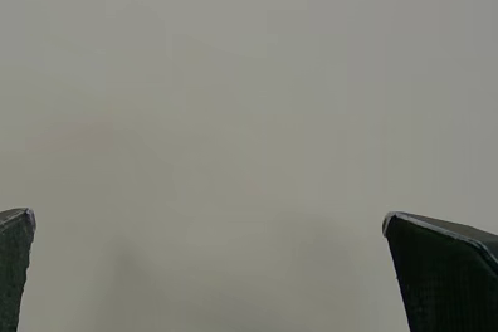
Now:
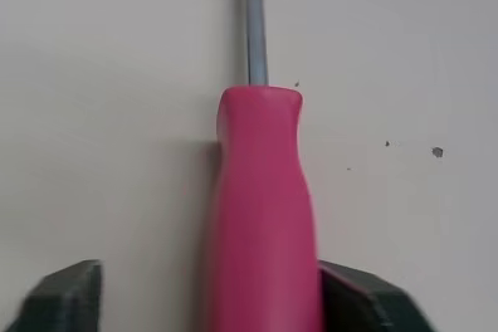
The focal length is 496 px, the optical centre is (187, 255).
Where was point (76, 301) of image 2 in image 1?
on the gripper
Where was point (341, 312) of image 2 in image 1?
on the gripper
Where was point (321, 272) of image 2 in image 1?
on the gripper
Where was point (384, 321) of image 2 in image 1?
on the gripper
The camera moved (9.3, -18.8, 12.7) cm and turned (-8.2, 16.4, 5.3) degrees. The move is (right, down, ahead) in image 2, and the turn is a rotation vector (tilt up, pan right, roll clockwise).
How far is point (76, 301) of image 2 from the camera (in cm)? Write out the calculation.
Same point in image 1: it moves with the camera, so can't triangulate
Depth by eye ≈ 7.8 cm
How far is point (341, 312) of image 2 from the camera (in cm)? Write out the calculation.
Same point in image 1: it moves with the camera, so can't triangulate
Depth by eye ≈ 8.1 cm
